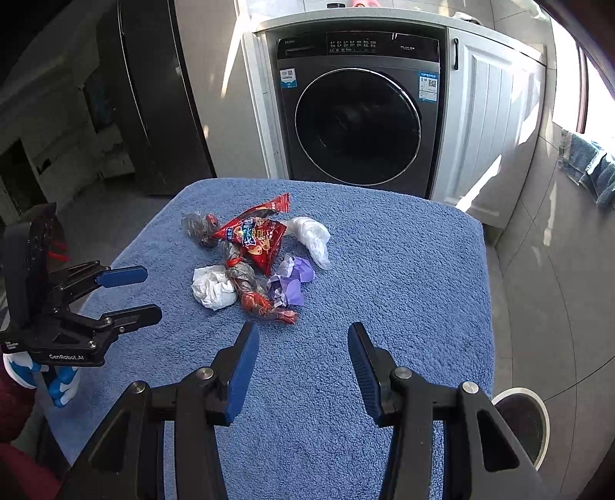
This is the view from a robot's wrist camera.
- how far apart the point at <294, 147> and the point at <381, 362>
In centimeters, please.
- 99.9 centimeters
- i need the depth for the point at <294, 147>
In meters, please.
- 0.917 meters
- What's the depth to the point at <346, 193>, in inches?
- 14.9 inches
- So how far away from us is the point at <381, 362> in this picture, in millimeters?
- 87 millimeters
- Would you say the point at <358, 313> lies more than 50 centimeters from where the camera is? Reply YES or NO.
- NO
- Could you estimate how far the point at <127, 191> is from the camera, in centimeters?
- 190.2 centimeters
